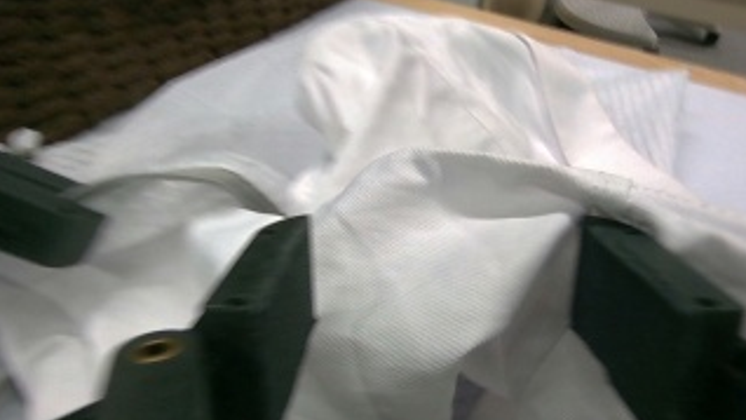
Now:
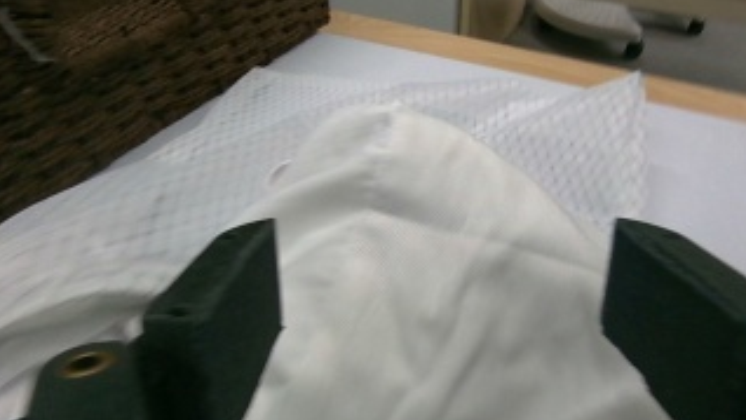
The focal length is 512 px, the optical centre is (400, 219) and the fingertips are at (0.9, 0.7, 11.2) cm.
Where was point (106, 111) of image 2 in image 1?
[175, 40]
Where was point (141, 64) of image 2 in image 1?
[206, 3]
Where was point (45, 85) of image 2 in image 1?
[133, 8]
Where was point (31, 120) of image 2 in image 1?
[116, 38]
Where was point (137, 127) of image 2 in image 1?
[197, 58]
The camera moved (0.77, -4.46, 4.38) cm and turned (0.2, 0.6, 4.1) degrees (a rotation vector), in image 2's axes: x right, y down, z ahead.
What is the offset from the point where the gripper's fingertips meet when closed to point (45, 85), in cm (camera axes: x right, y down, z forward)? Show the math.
Match in image 1: (133, 8)
Lens distortion: small
With the camera's turn undone = (133, 8) rotated by (-0.2, -0.6, -4.1) degrees = (112, 29)
Disparity in x = 112 - 45 = 67 px
Pixels from centre = 112 - 400 = -288 px
Depth = (focal length * move right - pixels from centre * move ahead) / disparity = (512 * 0.77 - (-288) * 4.38) / 67 = (394.24 - (-1261.44)) / 67 = 1655.68 / 67 = 24.7 cm
Right of the camera ≈ -17.3 cm
Down from the camera ≈ -6.5 cm
From the fingertips = (right, down, depth) - fingertips = (-17.3, -6.5, 24.7) - (0.9, 0.7, 11.2) = (-18.2, -7.2, 13.5) cm
Between the fingers? no
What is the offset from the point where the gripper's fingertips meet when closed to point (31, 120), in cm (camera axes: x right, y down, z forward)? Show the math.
Match in image 1: (116, 38)
Lens distortion: small
With the camera's turn undone = (116, 38) rotated by (-0.2, -0.6, -4.1) degrees = (97, 60)
Disparity in x = 97 - 31 = 66 px
Pixels from centre = 97 - 400 = -303 px
Depth = (focal length * move right - pixels from centre * move ahead) / disparity = (512 * 0.77 - (-303) * 4.38) / 66 = (394.24 - (-1327.14)) / 66 = 1721.38 / 66 = 26.1 cm
Right of the camera ≈ -19.0 cm
Down from the camera ≈ -5.1 cm
From the fingertips = (right, down, depth) - fingertips = (-19.0, -5.1, 26.1) - (0.9, 0.7, 11.2) = (-19.9, -5.8, 14.9) cm
Between the fingers? no
